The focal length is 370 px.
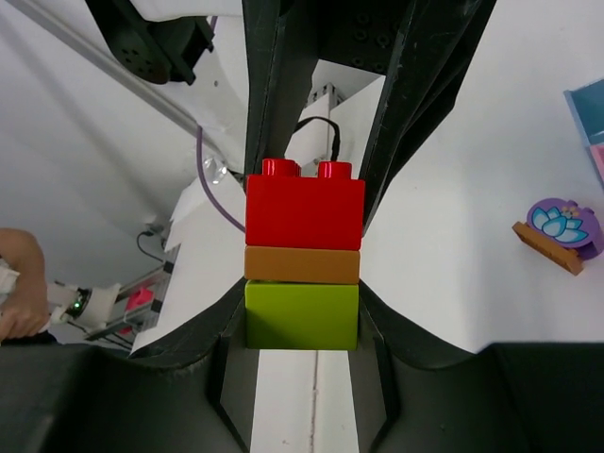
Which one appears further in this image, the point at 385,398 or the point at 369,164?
the point at 369,164

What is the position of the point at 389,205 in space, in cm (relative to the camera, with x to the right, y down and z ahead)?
(11.8, -3.8, 54.6)

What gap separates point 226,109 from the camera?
45.1 cm

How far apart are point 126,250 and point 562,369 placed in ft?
5.489

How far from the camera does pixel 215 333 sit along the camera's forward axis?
0.281ft

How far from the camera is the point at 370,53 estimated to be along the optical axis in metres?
0.160

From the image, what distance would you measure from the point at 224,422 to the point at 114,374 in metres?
0.044

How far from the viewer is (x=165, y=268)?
38.37 inches

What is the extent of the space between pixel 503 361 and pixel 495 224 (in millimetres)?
429

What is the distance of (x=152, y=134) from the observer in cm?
106.7

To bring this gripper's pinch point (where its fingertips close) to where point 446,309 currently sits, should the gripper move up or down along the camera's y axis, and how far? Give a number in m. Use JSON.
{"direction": "down", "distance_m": 0.065}

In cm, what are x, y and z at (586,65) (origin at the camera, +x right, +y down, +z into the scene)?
(32.7, -19.4, 43.2)

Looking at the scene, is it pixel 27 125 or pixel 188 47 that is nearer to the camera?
pixel 188 47

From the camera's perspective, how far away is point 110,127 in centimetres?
104.6

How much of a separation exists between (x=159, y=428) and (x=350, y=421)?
42.6cm

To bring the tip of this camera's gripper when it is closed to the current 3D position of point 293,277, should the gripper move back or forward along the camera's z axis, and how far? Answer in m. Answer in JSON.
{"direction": "back", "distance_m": 0.049}

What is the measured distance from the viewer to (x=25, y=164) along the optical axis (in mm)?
1142

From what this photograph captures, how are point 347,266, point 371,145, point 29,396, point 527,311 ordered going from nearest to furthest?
point 29,396 < point 347,266 < point 371,145 < point 527,311

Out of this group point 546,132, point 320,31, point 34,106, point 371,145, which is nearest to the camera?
point 371,145

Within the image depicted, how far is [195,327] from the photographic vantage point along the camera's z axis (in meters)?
0.089

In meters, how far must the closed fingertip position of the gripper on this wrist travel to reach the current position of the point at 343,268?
0.052

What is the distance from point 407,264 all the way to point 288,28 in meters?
0.394

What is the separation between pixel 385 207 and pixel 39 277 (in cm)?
75.5

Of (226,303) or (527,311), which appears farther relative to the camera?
(527,311)

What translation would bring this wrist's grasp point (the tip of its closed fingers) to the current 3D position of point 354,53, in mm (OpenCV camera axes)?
(23, -100, 14)

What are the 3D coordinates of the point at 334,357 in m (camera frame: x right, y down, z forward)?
(0.034, 0.165, 0.485)

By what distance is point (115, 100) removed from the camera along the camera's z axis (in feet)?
3.189
